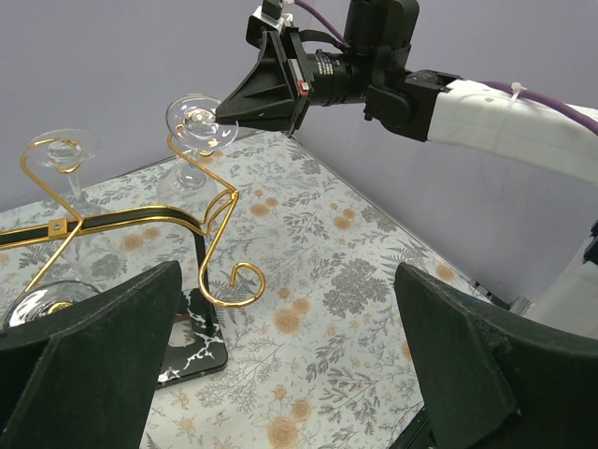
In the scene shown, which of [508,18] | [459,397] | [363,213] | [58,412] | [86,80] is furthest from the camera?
[363,213]

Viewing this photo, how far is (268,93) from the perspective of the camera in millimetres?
383

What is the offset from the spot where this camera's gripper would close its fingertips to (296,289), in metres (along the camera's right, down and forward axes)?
(0.010, 0.093, 0.513)

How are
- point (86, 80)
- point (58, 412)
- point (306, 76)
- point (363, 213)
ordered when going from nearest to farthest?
point (58, 412) → point (306, 76) → point (86, 80) → point (363, 213)

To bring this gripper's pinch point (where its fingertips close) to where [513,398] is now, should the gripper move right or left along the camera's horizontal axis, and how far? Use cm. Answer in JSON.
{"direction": "right", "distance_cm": 4.5}

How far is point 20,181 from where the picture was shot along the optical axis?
2.169ft

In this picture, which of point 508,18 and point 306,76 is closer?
point 306,76

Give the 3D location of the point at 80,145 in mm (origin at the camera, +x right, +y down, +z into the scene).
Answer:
(-230, -90, 396)

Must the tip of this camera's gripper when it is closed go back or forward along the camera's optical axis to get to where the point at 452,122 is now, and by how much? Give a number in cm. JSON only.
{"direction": "forward", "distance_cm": 21.9}

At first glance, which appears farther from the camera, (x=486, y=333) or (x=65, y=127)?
(x=65, y=127)

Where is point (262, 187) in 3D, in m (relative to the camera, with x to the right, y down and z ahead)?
(-0.068, -0.092, 0.838)

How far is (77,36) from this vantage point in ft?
1.91

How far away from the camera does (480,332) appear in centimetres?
8.4

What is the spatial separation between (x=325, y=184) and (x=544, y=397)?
0.84m

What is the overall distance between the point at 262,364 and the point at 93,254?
0.34 metres

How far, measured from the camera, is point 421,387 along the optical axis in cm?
12.1

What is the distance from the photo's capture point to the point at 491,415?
0.08 meters

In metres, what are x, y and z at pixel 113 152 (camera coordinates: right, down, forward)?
(-0.370, -0.157, 0.755)

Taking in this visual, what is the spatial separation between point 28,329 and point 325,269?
643mm

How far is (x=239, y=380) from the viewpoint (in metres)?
0.53

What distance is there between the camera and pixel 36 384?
2.60 inches

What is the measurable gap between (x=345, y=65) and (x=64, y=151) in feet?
1.04

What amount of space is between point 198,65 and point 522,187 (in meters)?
0.68

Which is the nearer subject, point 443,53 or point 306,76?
point 306,76

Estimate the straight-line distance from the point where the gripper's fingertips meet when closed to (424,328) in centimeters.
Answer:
5.6

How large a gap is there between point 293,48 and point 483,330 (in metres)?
0.38

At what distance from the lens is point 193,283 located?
2.062 feet
